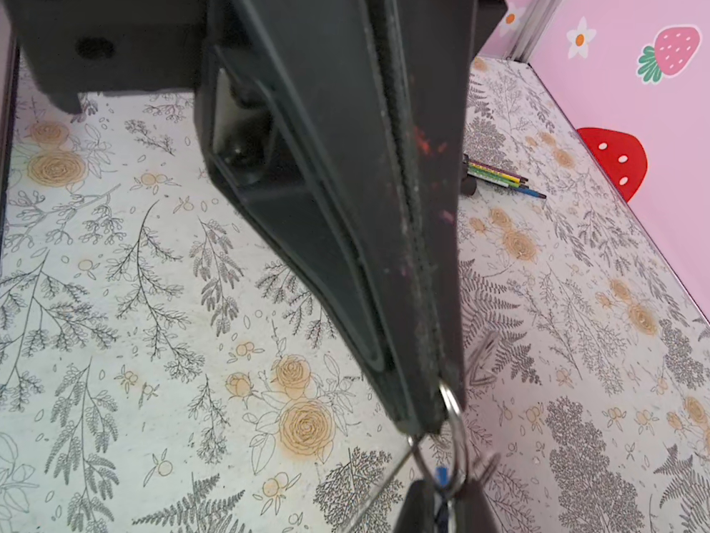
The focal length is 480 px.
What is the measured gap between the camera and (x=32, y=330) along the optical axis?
1.223 ft

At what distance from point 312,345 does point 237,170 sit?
0.997 ft

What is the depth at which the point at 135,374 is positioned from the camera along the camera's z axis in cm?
37.1

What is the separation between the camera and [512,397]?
16.94 inches

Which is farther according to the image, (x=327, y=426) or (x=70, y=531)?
(x=327, y=426)

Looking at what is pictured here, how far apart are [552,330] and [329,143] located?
0.47m

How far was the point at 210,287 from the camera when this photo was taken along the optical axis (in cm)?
42.1

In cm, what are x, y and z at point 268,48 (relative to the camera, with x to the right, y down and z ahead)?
(-1.2, -3.1, 7.5)

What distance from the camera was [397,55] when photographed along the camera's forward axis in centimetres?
8.2

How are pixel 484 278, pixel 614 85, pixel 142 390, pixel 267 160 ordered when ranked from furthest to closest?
pixel 614 85 > pixel 484 278 > pixel 142 390 > pixel 267 160

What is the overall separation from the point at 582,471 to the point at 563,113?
59.3cm

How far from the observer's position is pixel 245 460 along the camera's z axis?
355mm

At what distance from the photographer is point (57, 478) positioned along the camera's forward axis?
1.082 ft

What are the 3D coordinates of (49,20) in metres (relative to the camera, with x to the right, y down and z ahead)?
(-0.048, -0.038, 0.087)

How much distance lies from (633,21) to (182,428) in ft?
2.48

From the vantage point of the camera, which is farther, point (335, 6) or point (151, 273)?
point (151, 273)

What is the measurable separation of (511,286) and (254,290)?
263 mm

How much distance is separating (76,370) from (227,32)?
33.7 cm

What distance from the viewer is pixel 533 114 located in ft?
2.38

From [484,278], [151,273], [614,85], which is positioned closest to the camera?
[151,273]

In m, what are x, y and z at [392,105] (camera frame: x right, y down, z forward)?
(0.007, -0.027, 0.083)

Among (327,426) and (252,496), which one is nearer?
(252,496)

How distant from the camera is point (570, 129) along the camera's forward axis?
0.73 m
